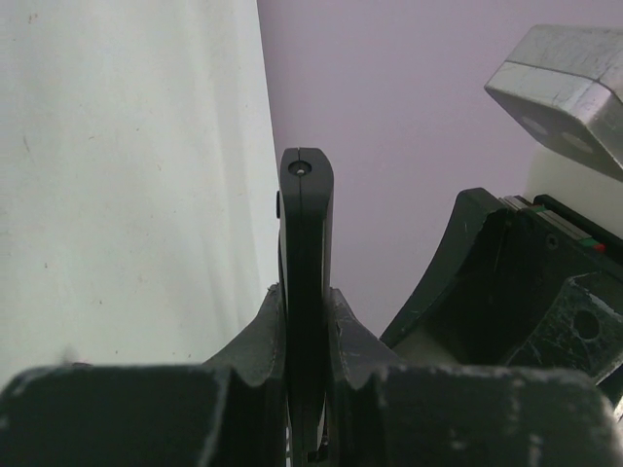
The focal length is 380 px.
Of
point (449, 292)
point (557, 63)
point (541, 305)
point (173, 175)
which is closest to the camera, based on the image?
point (557, 63)

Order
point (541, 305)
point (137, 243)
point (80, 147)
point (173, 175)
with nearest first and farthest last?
point (541, 305) < point (80, 147) < point (137, 243) < point (173, 175)

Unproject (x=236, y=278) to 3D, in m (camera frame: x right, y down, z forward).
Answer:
(-0.092, 0.049, 0.443)

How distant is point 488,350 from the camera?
179 millimetres

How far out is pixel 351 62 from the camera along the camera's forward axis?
69.4 cm

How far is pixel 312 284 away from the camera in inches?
3.99

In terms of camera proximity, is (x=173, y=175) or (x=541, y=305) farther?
(x=173, y=175)

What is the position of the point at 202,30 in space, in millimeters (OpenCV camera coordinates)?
(-119, -220, 402)

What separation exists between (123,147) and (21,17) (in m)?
0.09

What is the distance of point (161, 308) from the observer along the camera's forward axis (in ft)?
0.94

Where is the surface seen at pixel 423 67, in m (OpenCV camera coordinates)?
(0.196, -0.304, 0.680)

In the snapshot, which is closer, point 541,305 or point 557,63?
point 557,63

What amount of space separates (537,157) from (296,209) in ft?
0.37

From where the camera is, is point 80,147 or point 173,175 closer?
point 80,147

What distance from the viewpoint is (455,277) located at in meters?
0.16

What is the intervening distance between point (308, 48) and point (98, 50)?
52.9 centimetres

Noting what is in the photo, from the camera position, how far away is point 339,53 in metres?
0.69

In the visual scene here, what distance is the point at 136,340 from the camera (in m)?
0.26

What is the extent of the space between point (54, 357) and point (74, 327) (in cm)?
1.9

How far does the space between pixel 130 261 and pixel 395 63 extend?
60.5 cm

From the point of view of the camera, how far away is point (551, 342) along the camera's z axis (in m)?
0.12

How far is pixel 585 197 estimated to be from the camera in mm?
132

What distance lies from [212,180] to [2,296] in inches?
9.87
